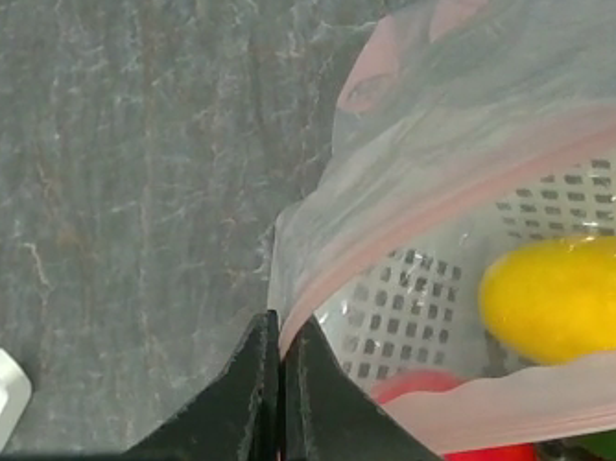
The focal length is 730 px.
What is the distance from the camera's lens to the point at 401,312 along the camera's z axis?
31.2 centimetres

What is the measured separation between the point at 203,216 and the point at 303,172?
71 mm

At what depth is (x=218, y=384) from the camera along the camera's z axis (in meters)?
0.10

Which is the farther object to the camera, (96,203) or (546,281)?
(96,203)

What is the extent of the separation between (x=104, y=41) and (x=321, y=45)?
0.18 m

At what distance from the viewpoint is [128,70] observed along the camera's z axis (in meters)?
0.50

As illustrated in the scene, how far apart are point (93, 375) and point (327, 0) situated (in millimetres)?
279

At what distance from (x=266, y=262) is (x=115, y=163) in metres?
0.14

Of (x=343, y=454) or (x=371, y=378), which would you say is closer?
(x=343, y=454)

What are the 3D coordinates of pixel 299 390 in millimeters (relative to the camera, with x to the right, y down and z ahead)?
(-1, 22, 101)

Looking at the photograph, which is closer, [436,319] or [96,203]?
[436,319]

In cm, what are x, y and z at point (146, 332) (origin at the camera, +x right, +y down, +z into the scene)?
(-10.2, 6.4, 45.1)

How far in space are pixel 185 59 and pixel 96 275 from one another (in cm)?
15.5

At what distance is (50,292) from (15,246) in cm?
5.3

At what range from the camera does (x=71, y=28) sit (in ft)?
1.76

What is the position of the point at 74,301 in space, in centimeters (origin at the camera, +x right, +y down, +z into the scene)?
(-15.7, 4.8, 48.3)

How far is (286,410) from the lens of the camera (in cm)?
9.7

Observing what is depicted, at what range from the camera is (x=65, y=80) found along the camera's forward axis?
20.78 inches

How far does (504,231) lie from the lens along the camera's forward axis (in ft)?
1.07

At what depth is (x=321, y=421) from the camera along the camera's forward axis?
8.9 cm

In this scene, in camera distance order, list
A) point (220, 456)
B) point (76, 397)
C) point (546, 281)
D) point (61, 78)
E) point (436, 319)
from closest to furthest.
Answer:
1. point (220, 456)
2. point (546, 281)
3. point (436, 319)
4. point (76, 397)
5. point (61, 78)

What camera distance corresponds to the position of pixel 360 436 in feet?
0.28

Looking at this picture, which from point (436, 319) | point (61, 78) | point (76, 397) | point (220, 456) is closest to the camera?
point (220, 456)
